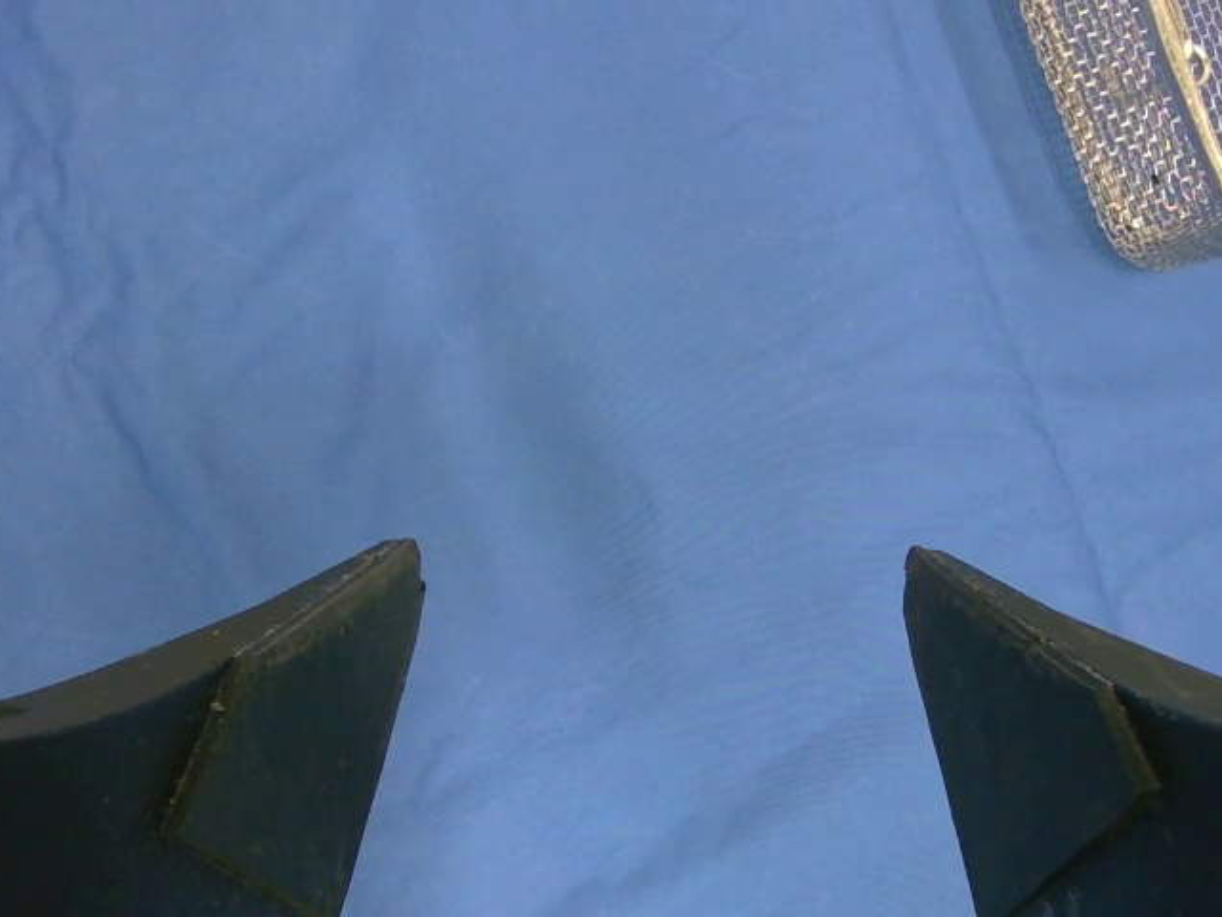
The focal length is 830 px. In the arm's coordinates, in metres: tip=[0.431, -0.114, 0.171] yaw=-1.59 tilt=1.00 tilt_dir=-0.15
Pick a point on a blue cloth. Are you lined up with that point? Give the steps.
Blue cloth: at (615, 295)
Where the gripper would land, going straight down: (581, 560)
Offset right in the image ≈ 0.010 m
Offset up in the image ≈ 0.095 m
Image right, in the arm's axes = (cos(yaw), sin(yaw)) = (cos(-1.59), sin(-1.59)) = (-0.019, -1.000)
Image up, in the arm's axes = (-sin(yaw), cos(yaw)) = (1.000, -0.019)
Move = offset right × image right + offset up × image up = 0.010 × (-0.019, -1.000) + 0.095 × (1.000, -0.019) = (0.095, -0.012) m
Target = tip + move = (0.431, -0.114) + (0.095, -0.012) = (0.526, -0.126) m
Length of the move = √(0.095² + (-0.012)²) = 0.096 m
Lined up (within 0.02 m)? 0.096 ≥ 0.02, so no
